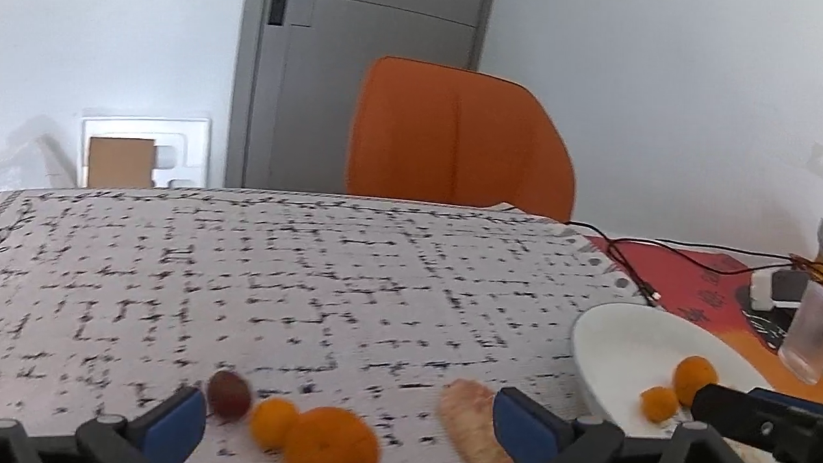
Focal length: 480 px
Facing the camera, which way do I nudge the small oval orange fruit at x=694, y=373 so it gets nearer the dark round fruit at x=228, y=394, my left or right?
Right.
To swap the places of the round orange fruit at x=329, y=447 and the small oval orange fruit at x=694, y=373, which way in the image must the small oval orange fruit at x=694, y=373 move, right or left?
Left.
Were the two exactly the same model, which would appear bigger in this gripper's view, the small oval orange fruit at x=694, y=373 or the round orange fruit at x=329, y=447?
The round orange fruit.
